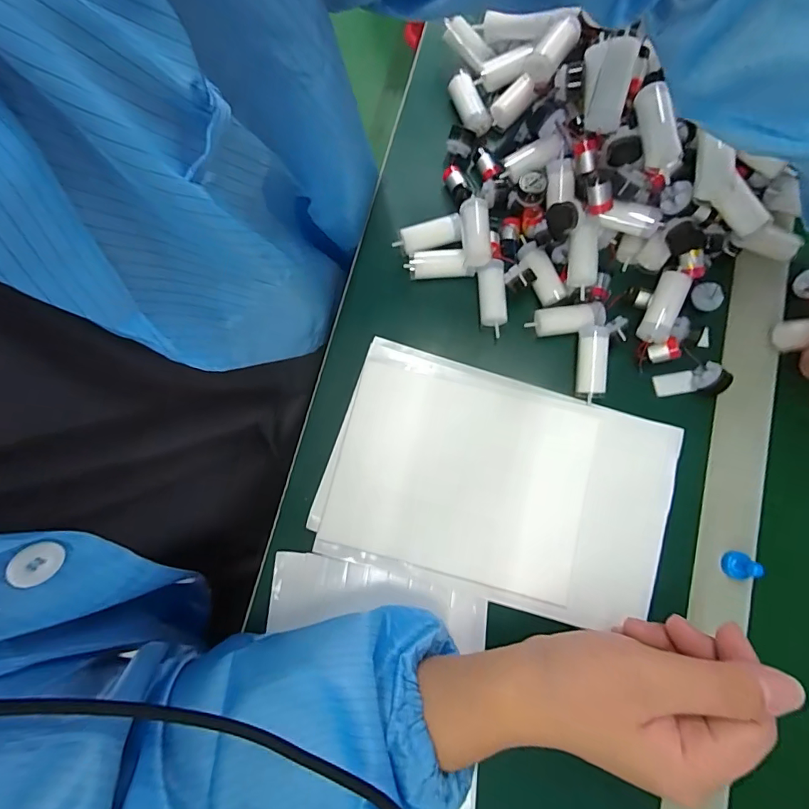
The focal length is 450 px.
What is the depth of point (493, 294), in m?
0.338
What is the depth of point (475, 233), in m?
0.332
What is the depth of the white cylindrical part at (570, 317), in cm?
34.1
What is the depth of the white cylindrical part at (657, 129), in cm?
29.3
